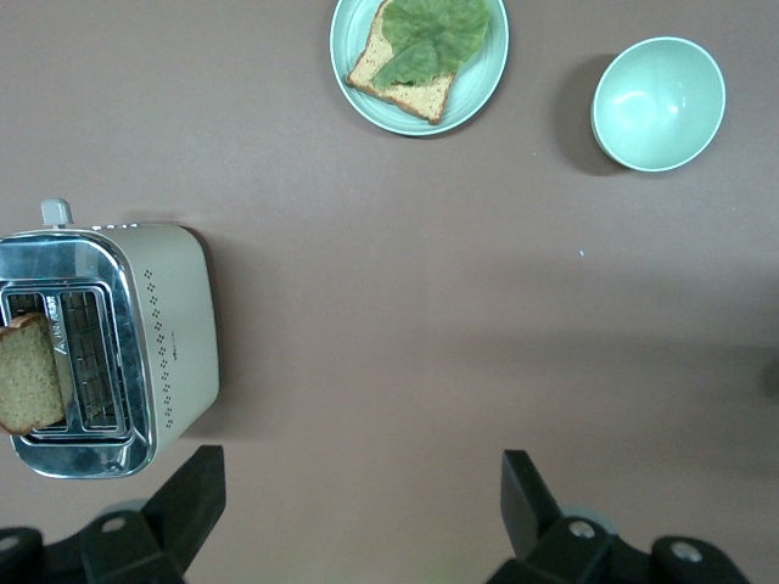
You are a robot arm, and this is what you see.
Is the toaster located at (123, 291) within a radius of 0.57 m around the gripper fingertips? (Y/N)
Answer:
Y.
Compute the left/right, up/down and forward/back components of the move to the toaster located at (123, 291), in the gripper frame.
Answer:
0.244 m to the left, 0.043 m up and 0.281 m forward.
